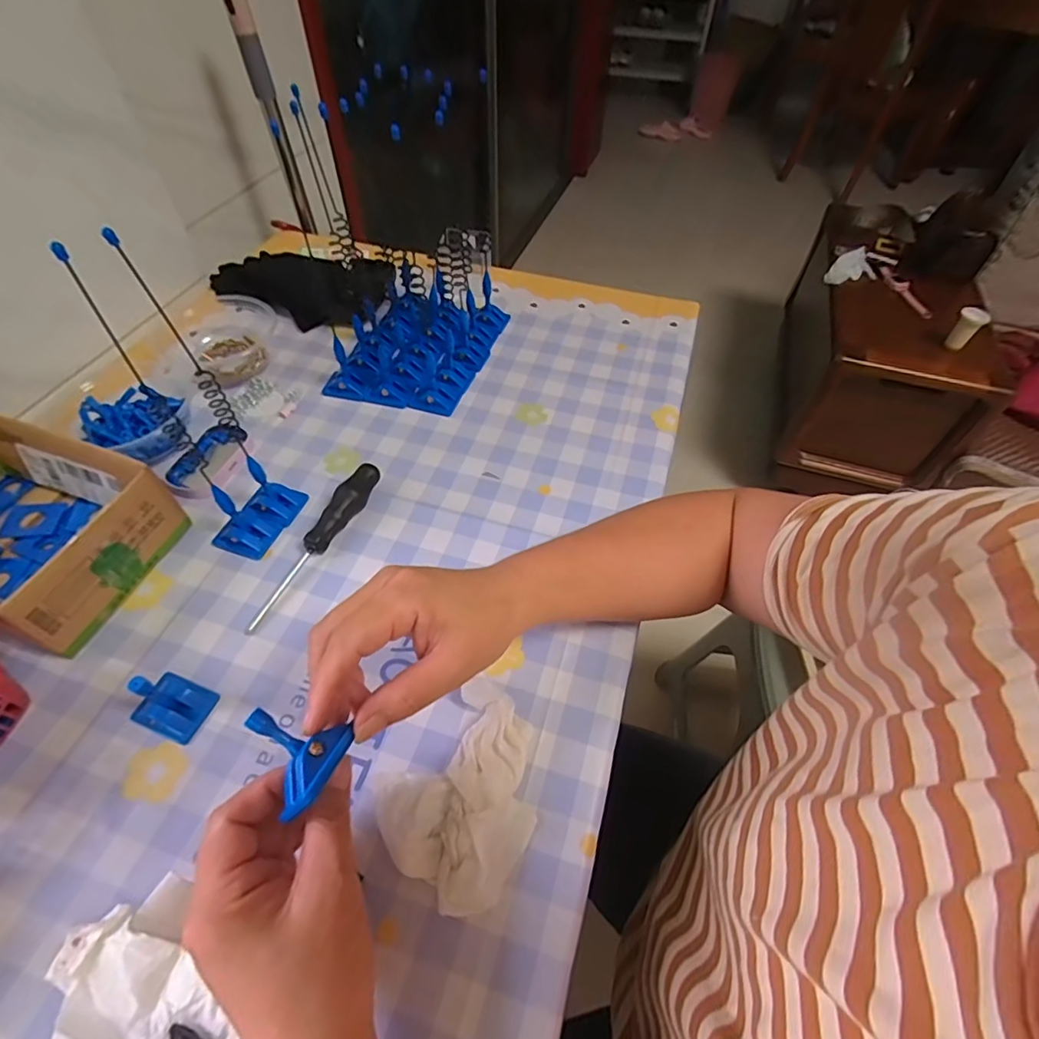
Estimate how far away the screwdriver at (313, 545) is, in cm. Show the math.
Edge pixels: (366, 462), (253, 633)
Real size across the line of sight ≈ 16.1 cm
Apparent size = sqrt((366 - 253)^2 + (633 - 462)^2) = 205 px
Focal length ≈ 530 px
Distance from the camera = focal length * real size / apparent size = 530 * 16.1 / 205 = 41.6 cm
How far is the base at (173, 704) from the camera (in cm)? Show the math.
Edge pixels: (127, 684), (205, 721)
Real size across the line of sight ≈ 5.4 cm
Apparent size = sqrt((205 - 127)^2 + (721 - 684)^2) = 86 px
Distance from the camera = focal length * real size / apparent size = 530 * 5.4 / 86 = 33.3 cm
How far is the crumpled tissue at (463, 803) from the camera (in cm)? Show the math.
Edge pixels: (477, 677), (475, 916)
Real size across the line of sight ≈ 14.2 cm
Apparent size = sqrt((477 - 475)^2 + (916 - 677)^2) = 239 px
Distance from the camera = focal length * real size / apparent size = 530 * 14.2 / 239 = 31.5 cm
